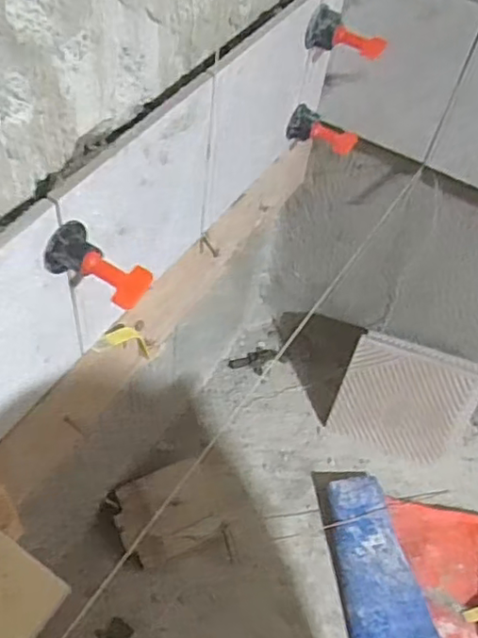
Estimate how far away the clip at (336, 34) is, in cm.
49.9
